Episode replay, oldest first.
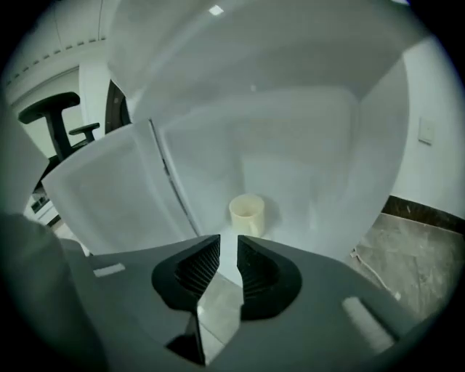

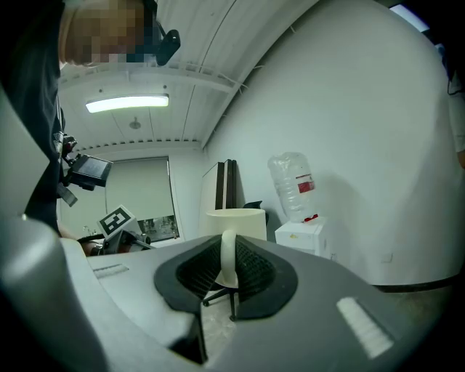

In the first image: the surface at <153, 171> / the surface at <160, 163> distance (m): 0.02
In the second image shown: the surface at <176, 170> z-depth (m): 2.50
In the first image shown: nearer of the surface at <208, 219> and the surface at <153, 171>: surface at <153, 171>
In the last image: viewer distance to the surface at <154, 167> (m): 2.39
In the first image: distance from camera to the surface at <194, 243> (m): 0.09
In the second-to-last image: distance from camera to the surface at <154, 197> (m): 0.18
